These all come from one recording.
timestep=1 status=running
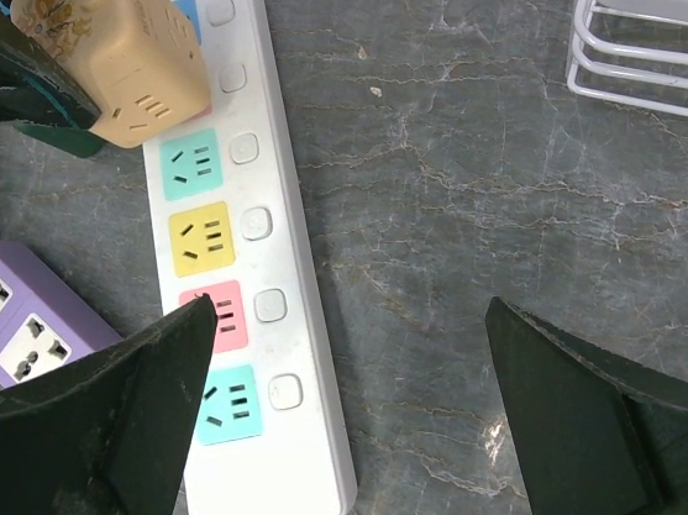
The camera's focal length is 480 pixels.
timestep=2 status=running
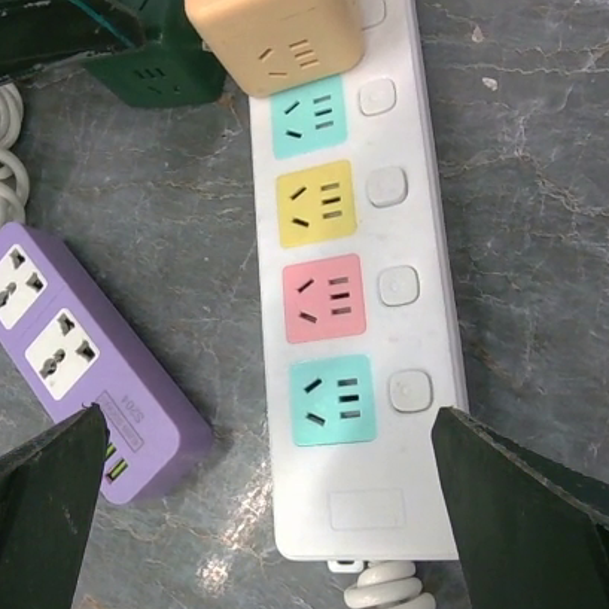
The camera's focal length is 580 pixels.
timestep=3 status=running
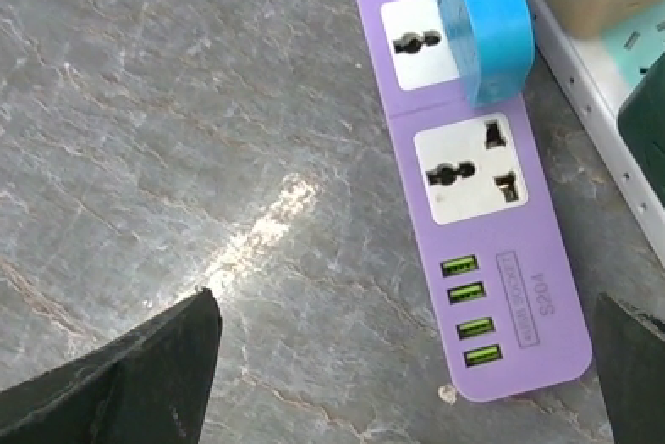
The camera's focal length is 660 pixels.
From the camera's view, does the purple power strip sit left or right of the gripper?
right
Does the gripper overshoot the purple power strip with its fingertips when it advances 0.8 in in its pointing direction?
no
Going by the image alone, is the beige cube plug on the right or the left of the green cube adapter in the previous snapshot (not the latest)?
right
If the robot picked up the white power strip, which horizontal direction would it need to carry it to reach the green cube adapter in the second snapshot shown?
left
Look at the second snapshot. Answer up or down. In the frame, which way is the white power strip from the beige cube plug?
down
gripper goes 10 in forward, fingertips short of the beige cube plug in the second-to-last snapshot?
no
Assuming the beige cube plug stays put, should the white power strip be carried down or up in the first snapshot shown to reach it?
up
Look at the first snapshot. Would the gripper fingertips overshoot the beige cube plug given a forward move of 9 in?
yes
